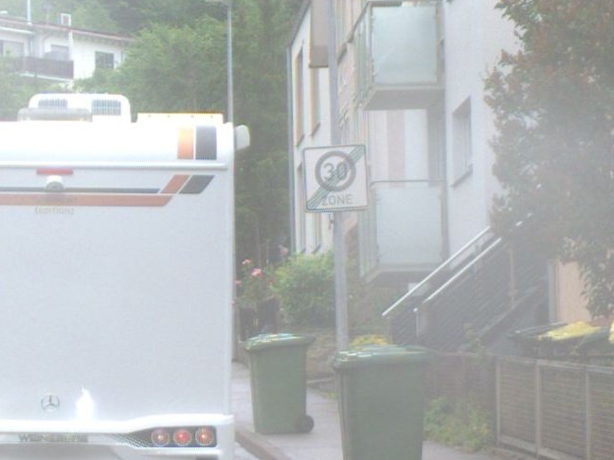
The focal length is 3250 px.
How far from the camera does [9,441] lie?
19203 mm

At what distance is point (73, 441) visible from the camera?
19201 millimetres

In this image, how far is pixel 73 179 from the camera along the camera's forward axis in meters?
19.4

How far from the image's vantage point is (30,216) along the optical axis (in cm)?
1932

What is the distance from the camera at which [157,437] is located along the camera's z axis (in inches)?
759

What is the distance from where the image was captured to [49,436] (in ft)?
63.1

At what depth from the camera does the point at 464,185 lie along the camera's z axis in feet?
161

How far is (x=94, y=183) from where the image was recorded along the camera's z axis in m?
19.3
